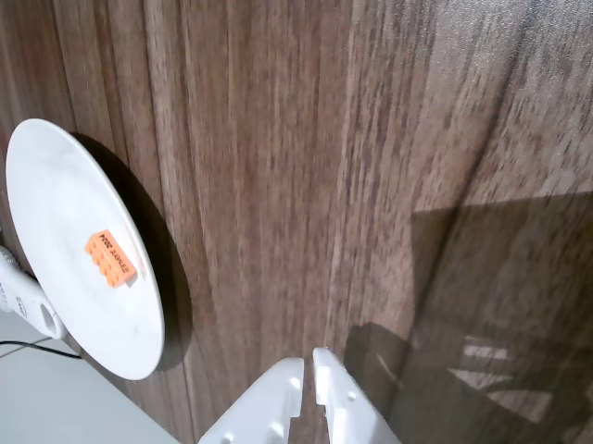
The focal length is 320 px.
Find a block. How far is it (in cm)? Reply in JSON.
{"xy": [109, 257], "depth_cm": 22.8}
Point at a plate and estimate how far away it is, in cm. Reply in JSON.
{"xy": [55, 203], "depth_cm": 28.2}
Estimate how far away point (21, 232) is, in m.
0.317
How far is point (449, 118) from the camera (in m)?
0.095
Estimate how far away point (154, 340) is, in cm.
21.7
